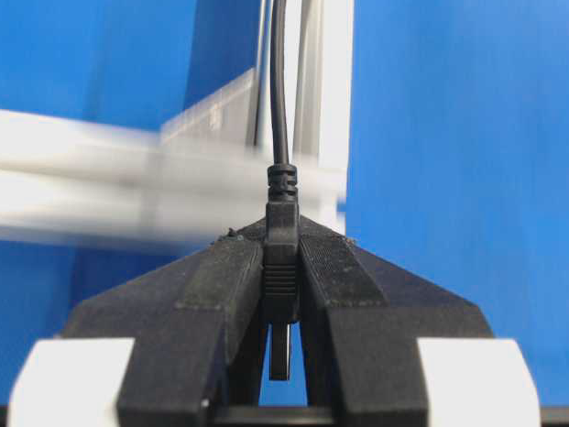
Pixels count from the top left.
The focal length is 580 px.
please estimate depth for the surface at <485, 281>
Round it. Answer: 22cm
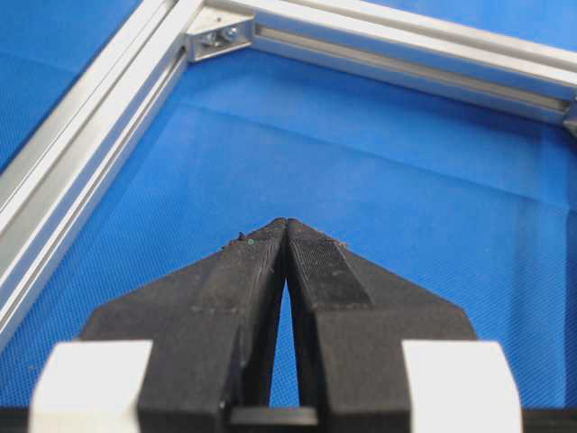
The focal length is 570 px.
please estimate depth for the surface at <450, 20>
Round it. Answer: 37cm
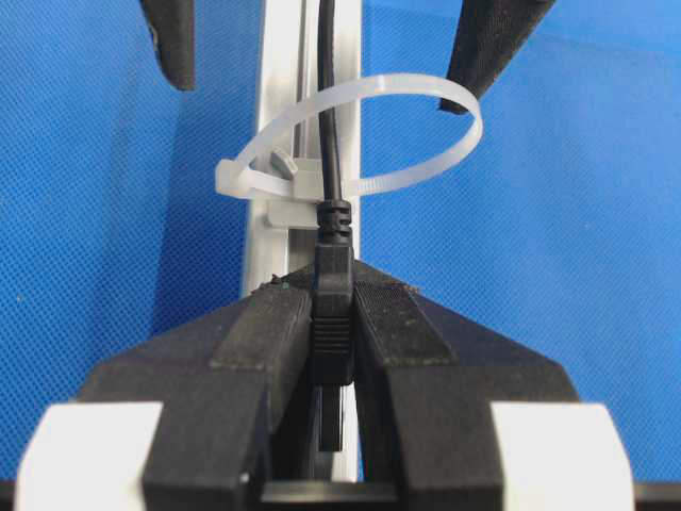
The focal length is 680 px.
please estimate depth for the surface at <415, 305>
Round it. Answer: 11cm
